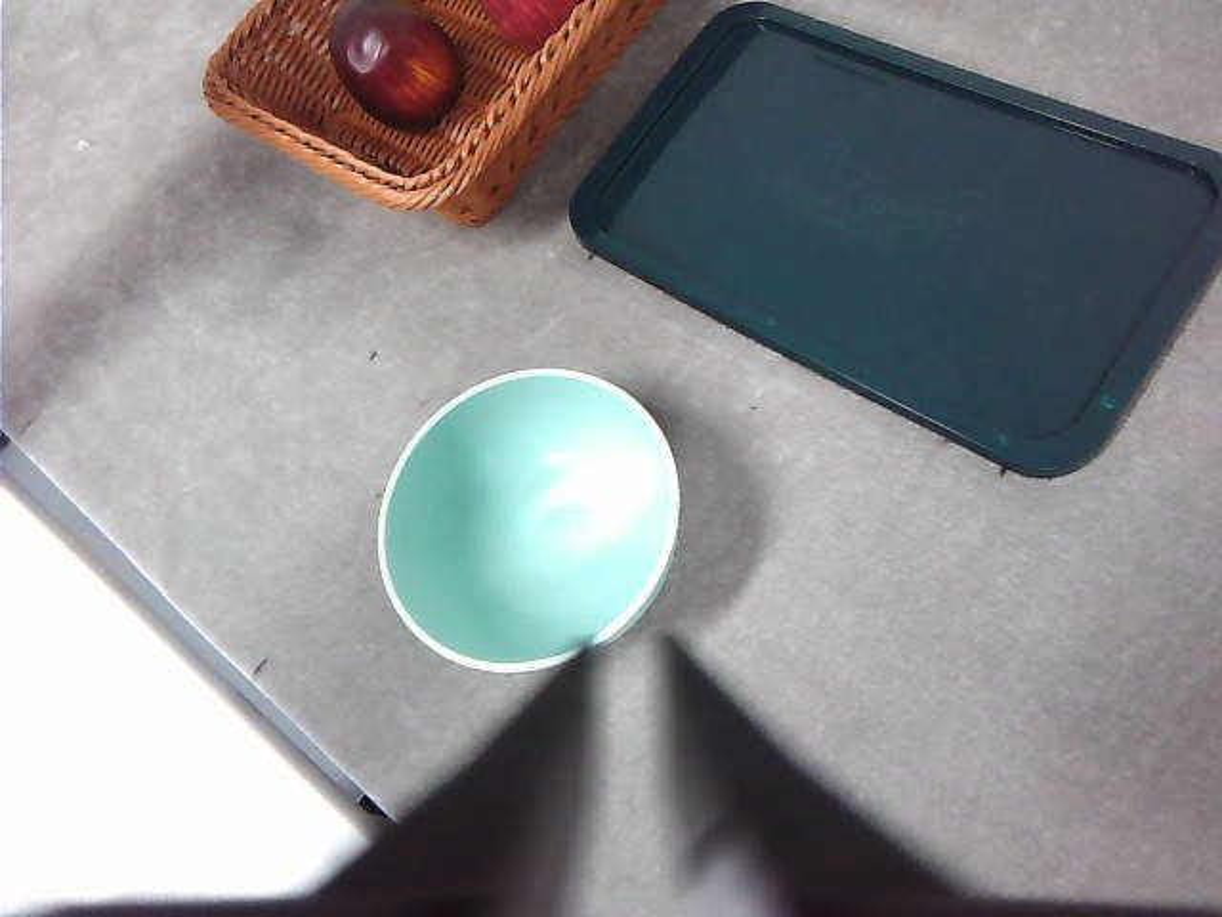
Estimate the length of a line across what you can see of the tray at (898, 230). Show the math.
Actual size ≈ 27.1 cm
Edge pixels: (661, 82), (1175, 343)
Size in the image = √((1175 − 661)² + (343 − 82)²) = 576 px
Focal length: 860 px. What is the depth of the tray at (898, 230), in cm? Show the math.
Depth = focal length × actual size / size in the image = 860 × 27.1 / 576 = 40.5 cm
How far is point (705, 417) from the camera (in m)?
0.383
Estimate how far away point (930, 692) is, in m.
0.319
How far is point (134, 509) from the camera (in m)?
0.441
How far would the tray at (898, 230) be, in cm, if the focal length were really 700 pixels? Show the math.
Depth = focal length × actual size / size in the image = 700 × 27.1 / 576 = 32.9 cm
